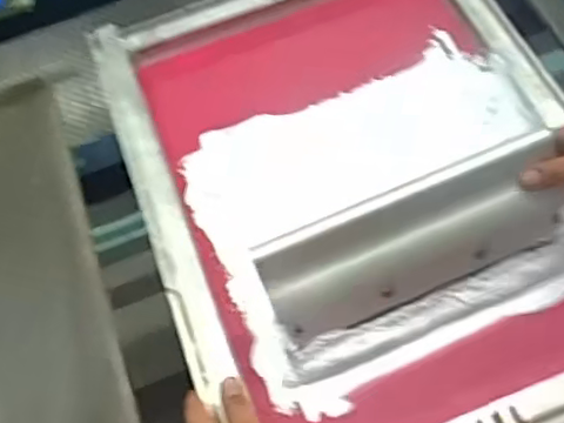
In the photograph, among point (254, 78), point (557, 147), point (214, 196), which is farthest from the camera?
point (254, 78)

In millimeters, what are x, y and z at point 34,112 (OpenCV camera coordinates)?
(-312, -125, 930)

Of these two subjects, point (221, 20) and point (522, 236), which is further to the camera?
point (221, 20)

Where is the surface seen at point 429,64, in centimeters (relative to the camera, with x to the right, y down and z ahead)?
(17.5, -17.5, 86.7)

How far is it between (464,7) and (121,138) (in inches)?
17.29

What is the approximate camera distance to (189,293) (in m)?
0.735

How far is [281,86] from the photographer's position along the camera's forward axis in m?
0.922

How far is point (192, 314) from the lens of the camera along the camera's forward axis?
0.729 meters

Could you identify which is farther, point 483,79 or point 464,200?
point 483,79

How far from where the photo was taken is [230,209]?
32.33 inches

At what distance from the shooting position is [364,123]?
0.864 metres

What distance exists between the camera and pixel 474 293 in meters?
0.700

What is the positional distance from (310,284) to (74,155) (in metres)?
0.444

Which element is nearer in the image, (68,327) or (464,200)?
(464,200)

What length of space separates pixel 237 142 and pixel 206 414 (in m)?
0.330

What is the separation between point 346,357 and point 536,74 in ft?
1.242

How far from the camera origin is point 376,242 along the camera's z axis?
66.4 cm

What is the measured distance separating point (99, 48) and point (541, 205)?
22.50 inches

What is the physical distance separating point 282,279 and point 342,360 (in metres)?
0.104

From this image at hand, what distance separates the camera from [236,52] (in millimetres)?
888

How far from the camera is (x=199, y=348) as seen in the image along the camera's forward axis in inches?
28.08

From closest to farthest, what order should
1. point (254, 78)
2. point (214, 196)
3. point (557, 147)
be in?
1. point (557, 147)
2. point (214, 196)
3. point (254, 78)

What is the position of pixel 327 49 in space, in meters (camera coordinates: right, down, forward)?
(0.056, -0.199, 0.901)
